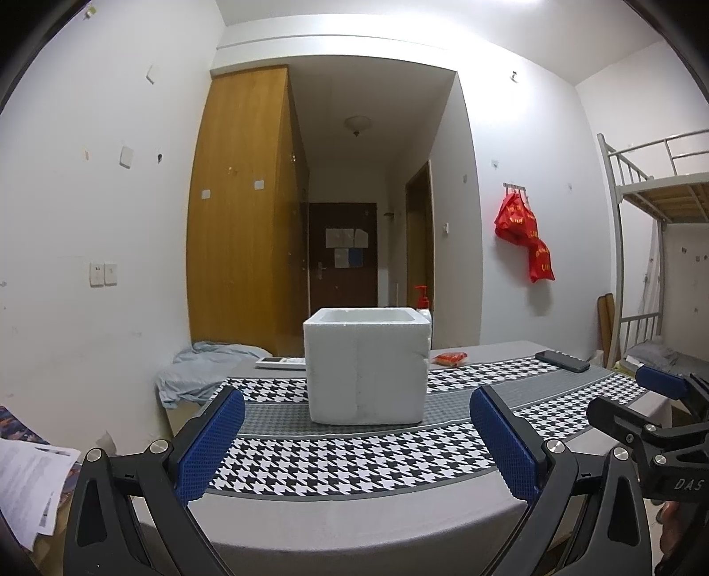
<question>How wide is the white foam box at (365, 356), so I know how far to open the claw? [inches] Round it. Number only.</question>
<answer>7</answer>
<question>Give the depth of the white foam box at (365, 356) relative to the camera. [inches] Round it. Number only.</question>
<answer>15</answer>
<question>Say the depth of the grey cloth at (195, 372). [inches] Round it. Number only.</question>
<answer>46</answer>
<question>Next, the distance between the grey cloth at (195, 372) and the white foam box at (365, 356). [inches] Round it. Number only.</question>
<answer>46</answer>
